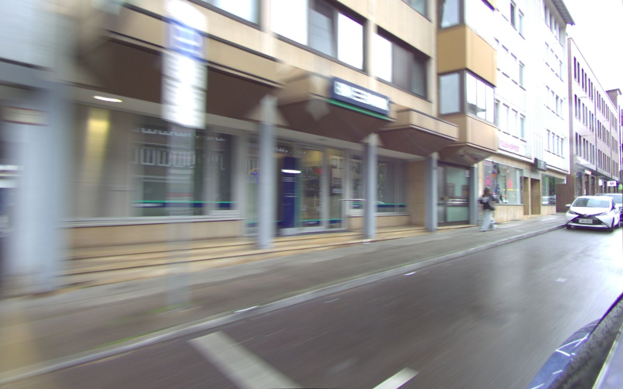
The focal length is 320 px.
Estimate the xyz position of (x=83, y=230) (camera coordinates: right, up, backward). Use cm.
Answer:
(-384, -66, -553)

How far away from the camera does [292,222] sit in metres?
8.20

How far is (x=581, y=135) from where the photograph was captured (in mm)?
28851

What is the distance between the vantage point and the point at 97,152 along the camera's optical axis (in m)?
5.75

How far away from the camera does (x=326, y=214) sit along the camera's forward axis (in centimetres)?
939

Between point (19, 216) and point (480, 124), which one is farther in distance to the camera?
point (480, 124)

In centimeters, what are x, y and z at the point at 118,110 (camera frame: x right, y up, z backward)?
(-349, 145, -598)

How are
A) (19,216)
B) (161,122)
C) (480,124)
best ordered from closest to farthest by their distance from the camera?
(19,216), (161,122), (480,124)

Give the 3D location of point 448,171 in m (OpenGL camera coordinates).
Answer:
(5.63, 0.73, -12.82)

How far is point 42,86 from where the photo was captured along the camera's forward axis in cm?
442

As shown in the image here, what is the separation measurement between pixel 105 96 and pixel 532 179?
70.1 feet

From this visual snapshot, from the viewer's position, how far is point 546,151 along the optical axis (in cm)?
2035

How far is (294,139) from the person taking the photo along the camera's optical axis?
8.63 meters

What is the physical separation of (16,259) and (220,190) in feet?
13.0

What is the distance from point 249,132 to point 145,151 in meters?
2.33

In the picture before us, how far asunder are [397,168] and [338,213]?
3611 mm

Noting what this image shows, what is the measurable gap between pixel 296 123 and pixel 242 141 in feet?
4.63

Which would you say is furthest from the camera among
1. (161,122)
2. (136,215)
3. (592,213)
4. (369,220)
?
(592,213)

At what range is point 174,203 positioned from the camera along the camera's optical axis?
6605 mm

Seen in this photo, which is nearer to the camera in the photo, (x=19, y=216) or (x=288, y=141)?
(x=19, y=216)

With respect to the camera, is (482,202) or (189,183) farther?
(482,202)

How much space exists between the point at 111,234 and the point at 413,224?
9.77m

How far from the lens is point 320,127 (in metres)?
7.60
